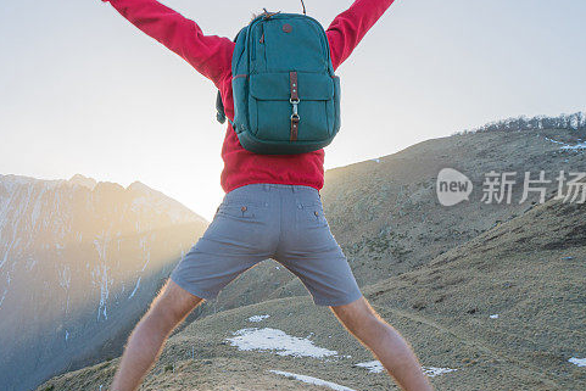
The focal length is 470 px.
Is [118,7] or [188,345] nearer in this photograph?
[118,7]

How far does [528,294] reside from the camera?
25712 mm

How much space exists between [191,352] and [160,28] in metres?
21.7

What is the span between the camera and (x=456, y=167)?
238ft

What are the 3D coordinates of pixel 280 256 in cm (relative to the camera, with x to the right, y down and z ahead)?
(-8, 35, 273)

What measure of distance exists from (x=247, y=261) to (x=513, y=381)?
15921 millimetres

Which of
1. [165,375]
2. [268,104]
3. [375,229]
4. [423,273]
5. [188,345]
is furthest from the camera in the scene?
[375,229]

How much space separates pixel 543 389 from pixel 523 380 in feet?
2.82

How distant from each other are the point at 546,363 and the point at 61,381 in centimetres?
2399

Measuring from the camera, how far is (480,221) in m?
54.2

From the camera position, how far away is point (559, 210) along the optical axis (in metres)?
38.1

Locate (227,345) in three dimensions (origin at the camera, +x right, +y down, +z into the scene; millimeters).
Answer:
(-3511, 7772, 24271)

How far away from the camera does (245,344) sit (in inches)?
973

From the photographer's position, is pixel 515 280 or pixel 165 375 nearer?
pixel 165 375

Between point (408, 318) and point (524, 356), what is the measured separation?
7.98 m

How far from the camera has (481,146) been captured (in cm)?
7760

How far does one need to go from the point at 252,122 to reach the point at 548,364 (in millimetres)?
18956

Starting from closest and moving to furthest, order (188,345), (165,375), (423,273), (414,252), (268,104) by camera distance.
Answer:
1. (268,104)
2. (165,375)
3. (188,345)
4. (423,273)
5. (414,252)

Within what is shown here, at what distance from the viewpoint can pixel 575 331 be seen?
20242mm

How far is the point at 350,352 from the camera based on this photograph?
21943 millimetres

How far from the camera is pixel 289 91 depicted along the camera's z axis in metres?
2.42

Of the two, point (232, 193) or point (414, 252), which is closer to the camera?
point (232, 193)

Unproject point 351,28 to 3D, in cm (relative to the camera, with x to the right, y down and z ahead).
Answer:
(35, -104, 299)
